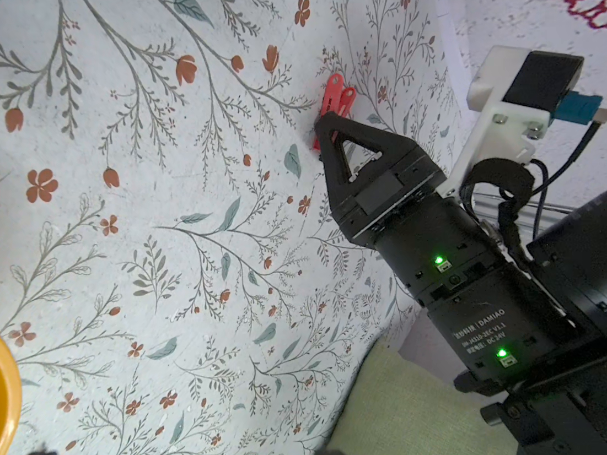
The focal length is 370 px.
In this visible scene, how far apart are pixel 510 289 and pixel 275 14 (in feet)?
0.706

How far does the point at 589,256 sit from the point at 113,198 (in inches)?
9.84

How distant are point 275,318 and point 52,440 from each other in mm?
226

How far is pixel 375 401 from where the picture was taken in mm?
595

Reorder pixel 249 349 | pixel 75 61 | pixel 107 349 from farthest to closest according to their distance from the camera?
1. pixel 249 349
2. pixel 107 349
3. pixel 75 61

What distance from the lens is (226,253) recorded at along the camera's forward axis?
292mm

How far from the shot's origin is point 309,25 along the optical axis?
11.81 inches

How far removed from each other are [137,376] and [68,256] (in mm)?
111

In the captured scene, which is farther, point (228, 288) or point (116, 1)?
point (228, 288)

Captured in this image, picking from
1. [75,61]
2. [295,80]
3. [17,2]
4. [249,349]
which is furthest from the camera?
[249,349]

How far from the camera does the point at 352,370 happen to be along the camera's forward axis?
1.970ft

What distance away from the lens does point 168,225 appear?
0.236 metres

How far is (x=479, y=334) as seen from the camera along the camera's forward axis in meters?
0.247

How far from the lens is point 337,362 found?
542 millimetres

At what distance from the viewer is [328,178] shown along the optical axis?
1.005 ft

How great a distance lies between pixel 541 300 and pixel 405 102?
10.66 inches

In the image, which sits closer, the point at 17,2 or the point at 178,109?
the point at 17,2

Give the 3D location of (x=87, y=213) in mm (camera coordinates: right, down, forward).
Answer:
(-120, -9, 186)

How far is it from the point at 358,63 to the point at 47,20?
0.886ft

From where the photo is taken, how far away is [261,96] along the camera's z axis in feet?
0.910

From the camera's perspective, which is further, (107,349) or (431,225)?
(431,225)

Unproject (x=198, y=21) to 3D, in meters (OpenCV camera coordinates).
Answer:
(-0.062, -0.113, 0.218)

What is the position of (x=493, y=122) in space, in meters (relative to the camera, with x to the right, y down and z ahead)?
(0.107, -0.057, 0.271)
